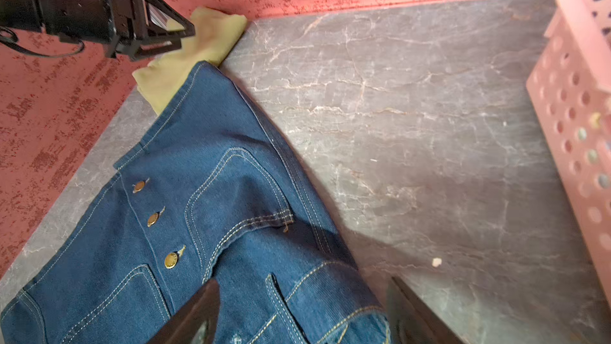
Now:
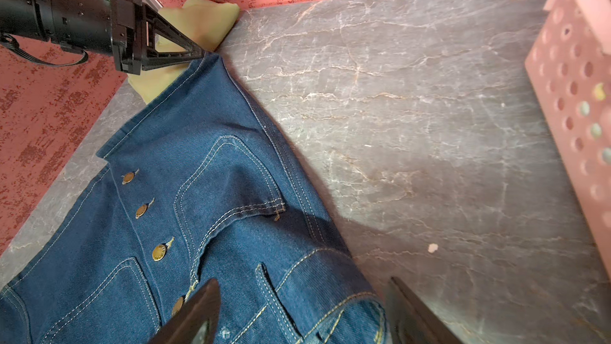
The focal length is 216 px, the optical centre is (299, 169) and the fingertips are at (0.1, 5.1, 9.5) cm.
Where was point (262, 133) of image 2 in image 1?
[270, 147]
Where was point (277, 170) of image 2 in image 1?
[285, 183]
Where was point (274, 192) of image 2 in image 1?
[282, 203]
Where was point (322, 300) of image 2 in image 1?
[331, 312]
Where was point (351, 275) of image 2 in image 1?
[358, 289]
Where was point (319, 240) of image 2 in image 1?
[326, 252]
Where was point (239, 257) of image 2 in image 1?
[250, 267]
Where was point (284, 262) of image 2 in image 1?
[293, 274]
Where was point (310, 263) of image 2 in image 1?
[319, 276]
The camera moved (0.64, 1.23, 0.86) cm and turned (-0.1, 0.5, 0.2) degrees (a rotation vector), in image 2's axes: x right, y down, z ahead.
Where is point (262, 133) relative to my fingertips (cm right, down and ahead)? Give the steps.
Same point in image 1: (270, 147)
Lens distortion: small, but non-square pixels can throw off triangulation
Depth by eye ≈ 25.9 cm
Right of the camera ≈ -4.4 cm
Down from the camera ≈ -4.0 cm
From the fingertips = (right, down, depth) - fingertips = (-4.4, -4.0, 25.9) - (0.1, 5.1, 9.5) = (-4.5, -9.1, 16.4) cm
Would closing now pinch that exact spot? no
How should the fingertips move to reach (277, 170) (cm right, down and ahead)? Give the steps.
Same point in image 1: (285, 183)
Lens distortion: small, but non-square pixels can throw off triangulation
Depth by eye ≈ 22.7 cm
Right of the camera = (x - centre x) · depth / focal length = (277 - 299) · 22.7 / 216 = -2.3 cm
Down from the camera = (y - centre y) · depth / focal length = (170 - 169) · 22.7 / 216 = 0.1 cm
From the fingertips = (right, down, depth) - fingertips = (-2.3, 0.1, 22.7) - (0.1, 5.1, 9.5) = (-2.4, -5.0, 13.2) cm
Would closing now pinch that exact spot? no
